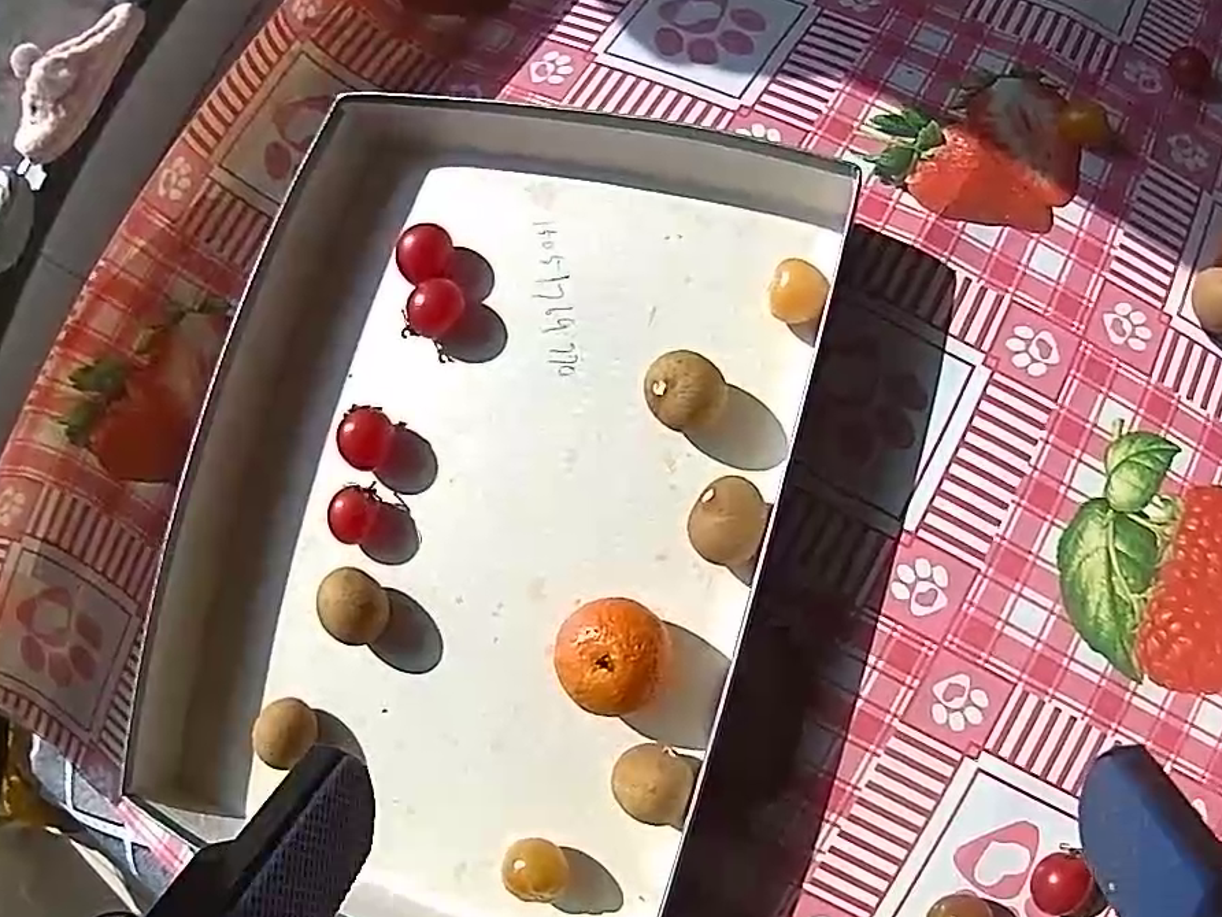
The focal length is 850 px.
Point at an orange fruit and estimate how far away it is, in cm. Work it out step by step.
Position in the image: (610, 644)
Edges: (587, 710), (632, 600)
Size in the image = √((632 - 587)² + (710 - 600)²) = 119 px
True size ≈ 3.6 cm
Depth = focal length × true size / size in the image = 850 × 3.6 / 119 = 25.7 cm
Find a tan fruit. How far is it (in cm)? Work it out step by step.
Position in the image: (687, 391)
Edges: (654, 360), (713, 419)
Size in the image = √((713 - 654)² + (419 - 360)²) = 83 px
True size ≈ 2.6 cm
Depth = focal length × true size / size in the image = 850 × 2.6 / 83 = 26.6 cm
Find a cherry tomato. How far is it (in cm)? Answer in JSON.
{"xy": [419, 255], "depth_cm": 28.2}
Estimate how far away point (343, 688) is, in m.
0.279
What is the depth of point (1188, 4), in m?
0.300
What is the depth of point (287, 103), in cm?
29.5
